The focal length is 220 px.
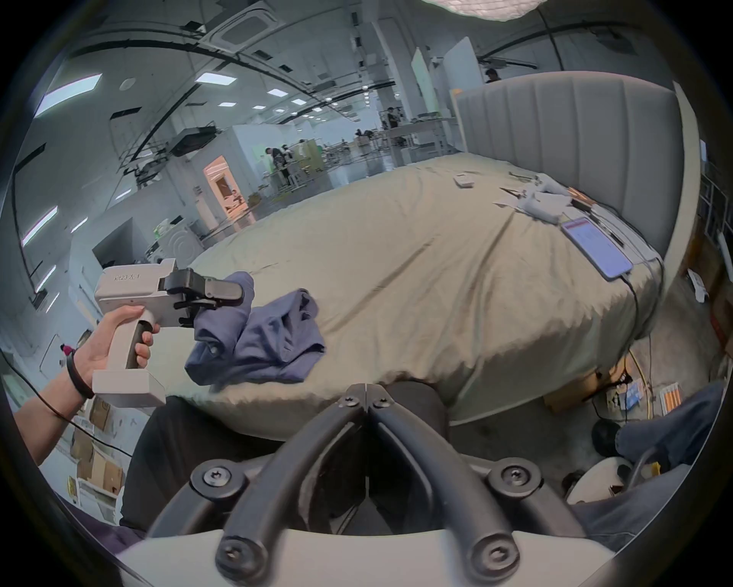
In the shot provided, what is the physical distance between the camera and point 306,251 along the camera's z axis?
544 millimetres

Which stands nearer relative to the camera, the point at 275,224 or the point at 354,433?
the point at 354,433

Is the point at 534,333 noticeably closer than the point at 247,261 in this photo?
Yes

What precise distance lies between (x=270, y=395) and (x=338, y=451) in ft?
0.757

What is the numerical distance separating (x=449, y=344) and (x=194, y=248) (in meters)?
3.353

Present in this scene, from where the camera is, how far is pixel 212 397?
10.65 inches

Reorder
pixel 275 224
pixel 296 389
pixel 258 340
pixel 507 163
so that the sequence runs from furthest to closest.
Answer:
1. pixel 275 224
2. pixel 507 163
3. pixel 258 340
4. pixel 296 389

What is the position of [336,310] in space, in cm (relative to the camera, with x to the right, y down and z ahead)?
(-4.7, 2.6, 33.2)

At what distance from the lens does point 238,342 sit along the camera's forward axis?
0.858 feet

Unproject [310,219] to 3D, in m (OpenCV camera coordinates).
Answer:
(-0.209, -0.279, 0.766)

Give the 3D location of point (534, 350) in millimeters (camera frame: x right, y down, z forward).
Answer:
(194, 65, 196)

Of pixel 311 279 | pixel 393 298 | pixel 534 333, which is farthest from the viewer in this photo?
pixel 311 279

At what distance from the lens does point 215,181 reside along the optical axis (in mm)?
5741

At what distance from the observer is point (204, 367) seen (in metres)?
0.249

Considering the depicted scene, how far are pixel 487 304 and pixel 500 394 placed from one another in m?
0.119

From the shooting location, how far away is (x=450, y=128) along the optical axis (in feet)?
10.484

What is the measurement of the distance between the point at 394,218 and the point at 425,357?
0.401 m

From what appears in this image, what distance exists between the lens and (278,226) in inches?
34.19

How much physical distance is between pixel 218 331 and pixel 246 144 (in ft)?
25.914

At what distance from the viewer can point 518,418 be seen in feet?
1.617

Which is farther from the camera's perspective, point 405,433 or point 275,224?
point 275,224

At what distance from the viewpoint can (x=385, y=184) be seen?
0.824m

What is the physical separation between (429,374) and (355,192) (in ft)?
2.768
